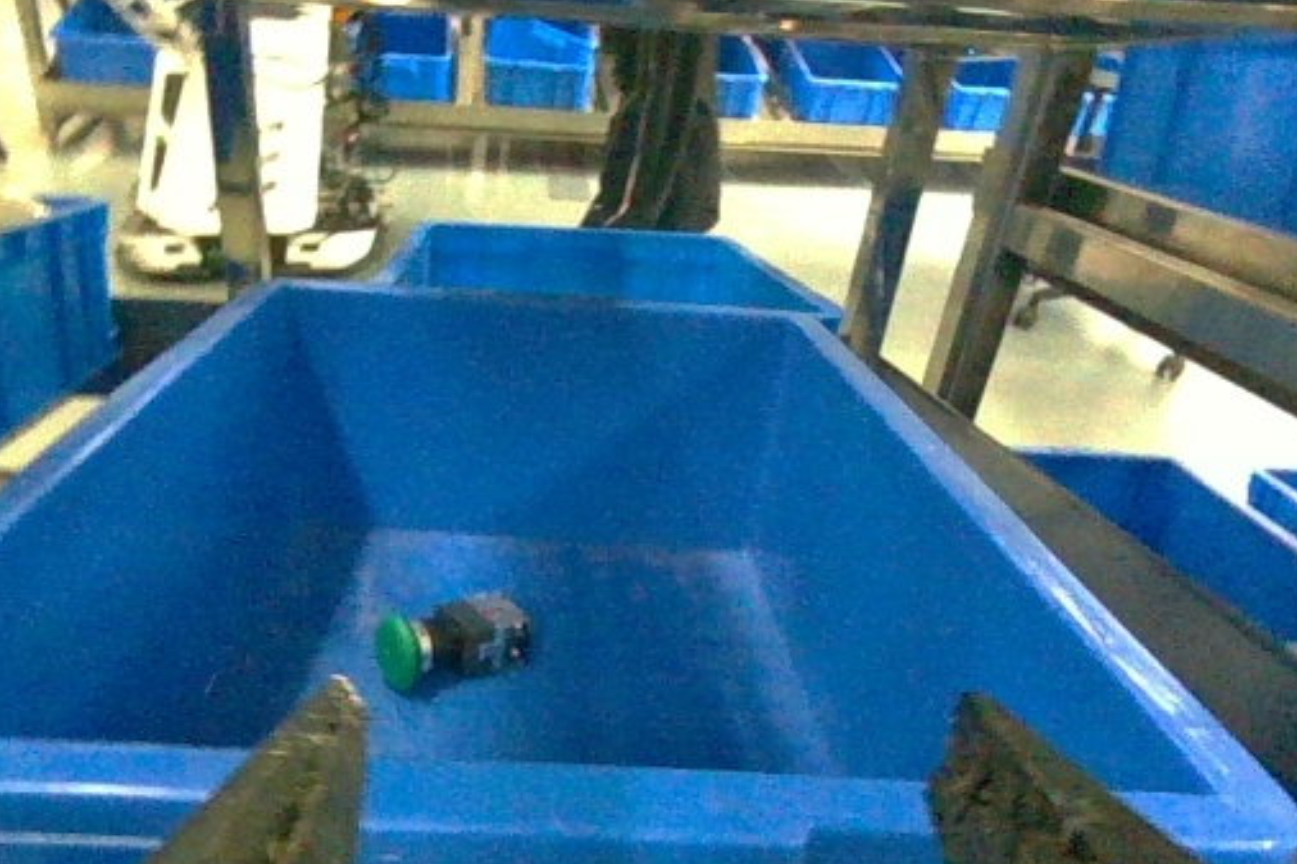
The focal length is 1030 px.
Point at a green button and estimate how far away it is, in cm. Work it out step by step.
Position in the image: (398, 649)
Edge pixels: (399, 616), (399, 690)
Size in pixels = 690 - 616 = 74 px
Physical size ≈ 4.0 cm
Distance from the camera = focal length × physical size / size in pixels = 1030 × 4.0 / 74 = 55.7 cm
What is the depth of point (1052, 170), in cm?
96.2
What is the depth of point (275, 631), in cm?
57.4
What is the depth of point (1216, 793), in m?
0.23
